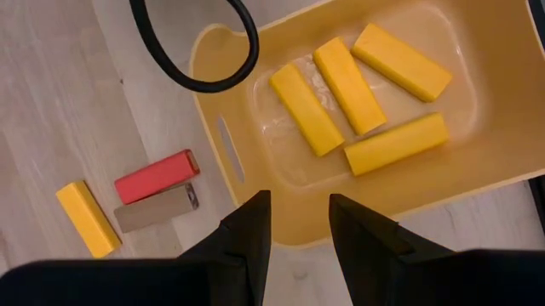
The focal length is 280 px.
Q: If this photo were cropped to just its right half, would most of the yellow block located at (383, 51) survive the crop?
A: yes
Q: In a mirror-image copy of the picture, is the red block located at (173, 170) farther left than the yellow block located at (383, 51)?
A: no
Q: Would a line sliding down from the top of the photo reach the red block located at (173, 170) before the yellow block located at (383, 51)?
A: no
